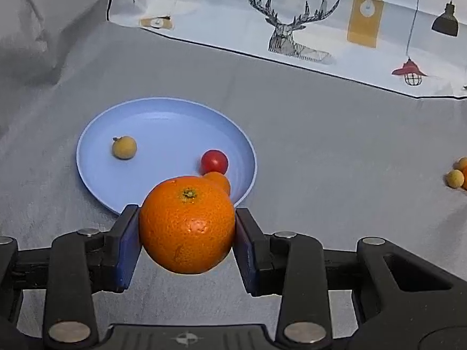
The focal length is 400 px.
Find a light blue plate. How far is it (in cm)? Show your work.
Pixel: (172, 131)
Edge pixels: (76, 159), (252, 146)
Apparent size = √((252 − 76)² + (159 − 146)²) = 176 px
True size ≈ 19.4 cm
Depth = focal length × true size / apparent size = 400 × 19.4 / 176 = 44.1 cm
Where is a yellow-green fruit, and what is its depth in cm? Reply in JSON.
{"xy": [125, 148], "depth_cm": 43.1}
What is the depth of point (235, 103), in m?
0.551
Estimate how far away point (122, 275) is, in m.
0.095
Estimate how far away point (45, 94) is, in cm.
52.4
